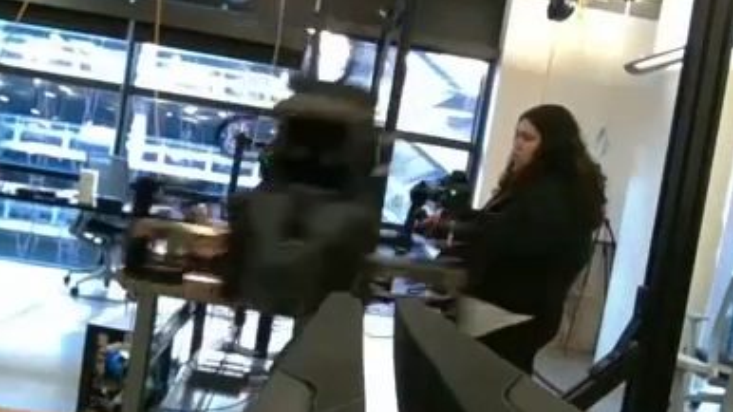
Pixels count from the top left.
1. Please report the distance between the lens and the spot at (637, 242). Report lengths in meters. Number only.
4.55
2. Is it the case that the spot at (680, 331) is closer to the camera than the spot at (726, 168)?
Yes
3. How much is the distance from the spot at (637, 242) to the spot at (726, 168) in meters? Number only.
0.83
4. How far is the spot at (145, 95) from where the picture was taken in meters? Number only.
4.45
